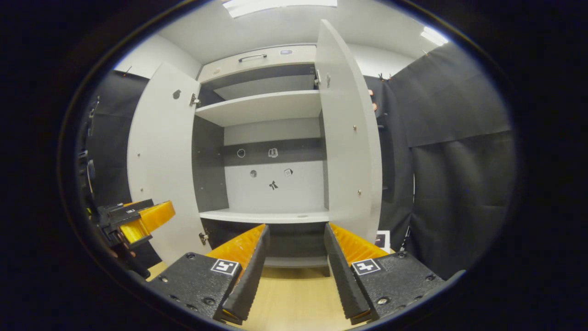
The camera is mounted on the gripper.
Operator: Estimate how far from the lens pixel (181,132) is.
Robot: 37 cm.
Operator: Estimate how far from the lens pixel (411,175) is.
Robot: 86 cm.
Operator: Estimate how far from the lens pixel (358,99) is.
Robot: 15 cm.
